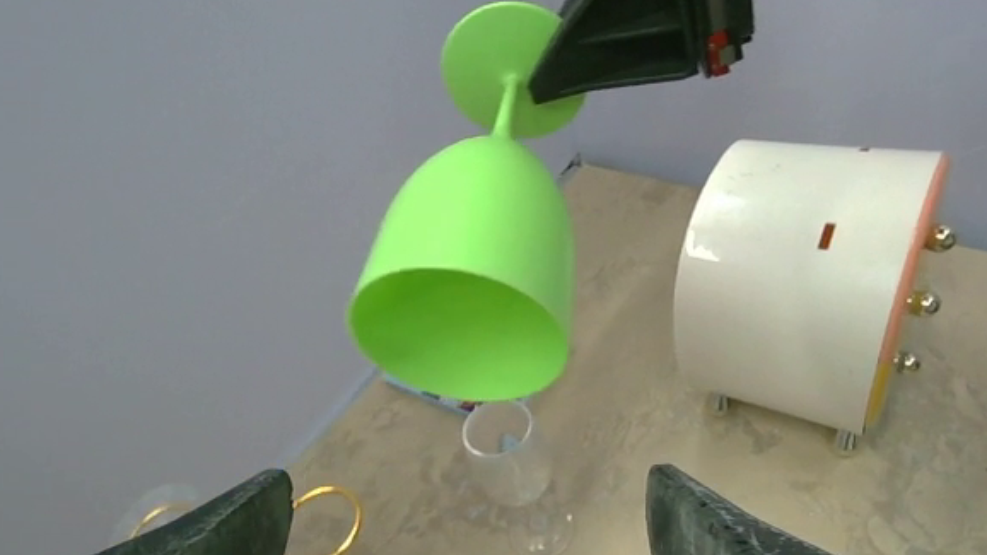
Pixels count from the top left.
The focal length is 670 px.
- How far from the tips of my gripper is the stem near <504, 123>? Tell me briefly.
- I'd put it at 206 mm.
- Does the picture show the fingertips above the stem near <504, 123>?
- No.
